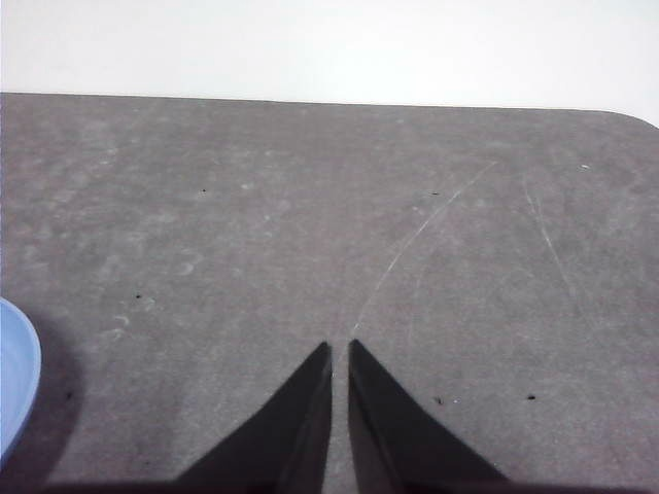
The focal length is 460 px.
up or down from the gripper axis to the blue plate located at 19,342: down
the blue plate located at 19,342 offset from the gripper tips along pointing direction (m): 0.11
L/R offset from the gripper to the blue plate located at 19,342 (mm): 171 to the left
